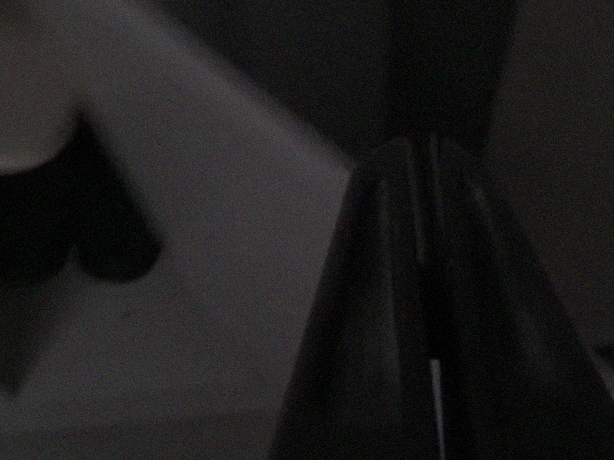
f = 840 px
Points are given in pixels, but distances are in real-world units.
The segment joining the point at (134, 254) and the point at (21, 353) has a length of 30.4 cm.
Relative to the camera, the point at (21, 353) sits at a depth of 94.6 cm.
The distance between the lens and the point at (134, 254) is 72.0 cm.
